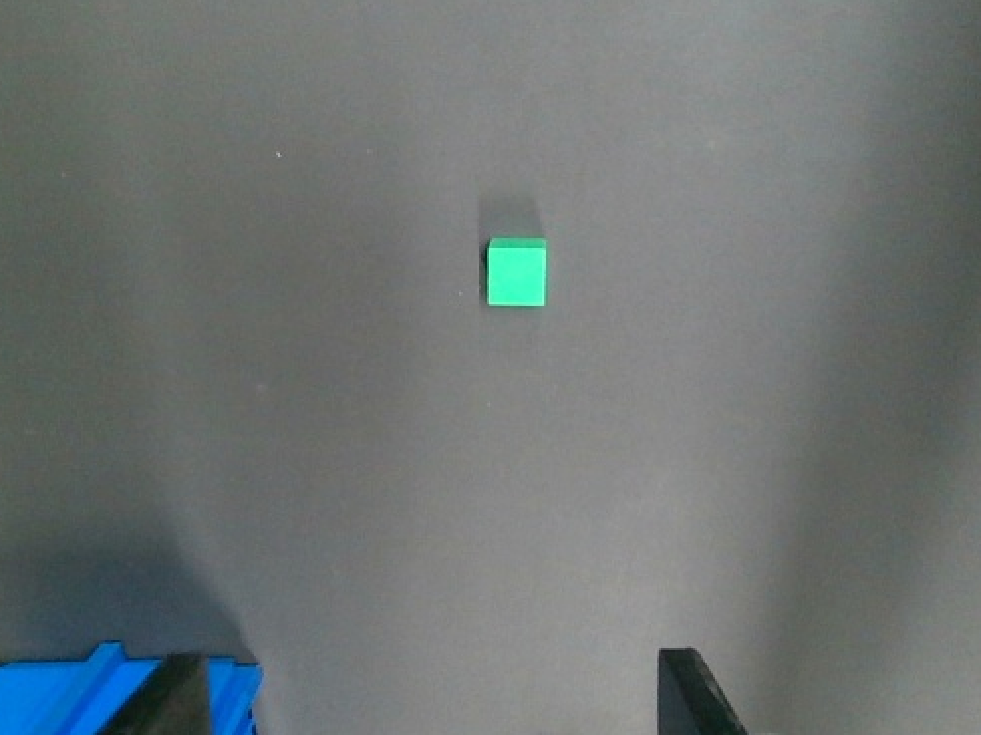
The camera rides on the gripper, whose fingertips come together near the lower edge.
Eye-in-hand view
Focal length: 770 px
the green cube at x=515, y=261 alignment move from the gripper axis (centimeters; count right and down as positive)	(+2.8, -12.5)
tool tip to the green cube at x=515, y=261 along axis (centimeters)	31.2
